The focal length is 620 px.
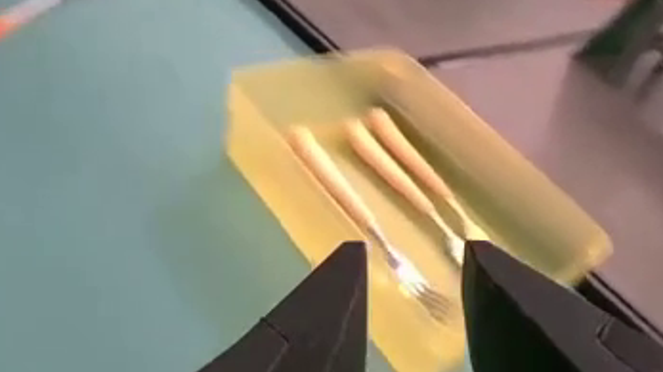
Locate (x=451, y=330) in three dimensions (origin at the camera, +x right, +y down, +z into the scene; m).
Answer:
(0.068, 0.081, 0.350)

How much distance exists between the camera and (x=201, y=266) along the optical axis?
0.407 m

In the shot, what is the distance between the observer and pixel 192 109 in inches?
20.24

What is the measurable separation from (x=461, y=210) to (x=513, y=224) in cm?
4.3

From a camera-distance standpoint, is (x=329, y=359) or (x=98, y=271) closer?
(x=329, y=359)

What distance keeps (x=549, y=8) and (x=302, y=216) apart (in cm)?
335.6

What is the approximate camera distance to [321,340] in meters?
0.070

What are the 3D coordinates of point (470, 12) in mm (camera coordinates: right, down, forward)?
(690, -859, 3008)

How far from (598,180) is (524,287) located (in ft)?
7.866

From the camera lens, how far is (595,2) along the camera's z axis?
3.687 metres

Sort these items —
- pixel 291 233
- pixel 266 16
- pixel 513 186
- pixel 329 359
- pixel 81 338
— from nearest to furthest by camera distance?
pixel 329 359, pixel 81 338, pixel 291 233, pixel 513 186, pixel 266 16

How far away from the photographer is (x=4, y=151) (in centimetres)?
42.6

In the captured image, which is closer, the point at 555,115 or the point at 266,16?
the point at 266,16

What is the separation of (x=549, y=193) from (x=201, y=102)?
11.50 inches

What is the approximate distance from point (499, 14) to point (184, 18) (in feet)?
9.091

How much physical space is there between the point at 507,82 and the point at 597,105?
17.98 inches

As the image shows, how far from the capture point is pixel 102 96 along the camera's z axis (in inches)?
19.44

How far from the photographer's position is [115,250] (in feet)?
1.296

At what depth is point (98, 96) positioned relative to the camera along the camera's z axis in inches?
19.41

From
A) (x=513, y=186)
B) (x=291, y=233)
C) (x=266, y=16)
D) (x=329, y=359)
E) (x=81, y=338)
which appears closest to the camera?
(x=329, y=359)

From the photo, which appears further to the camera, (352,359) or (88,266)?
(88,266)

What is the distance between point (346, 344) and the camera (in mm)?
72

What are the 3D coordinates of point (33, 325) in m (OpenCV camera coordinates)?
(-0.159, 0.075, 0.346)
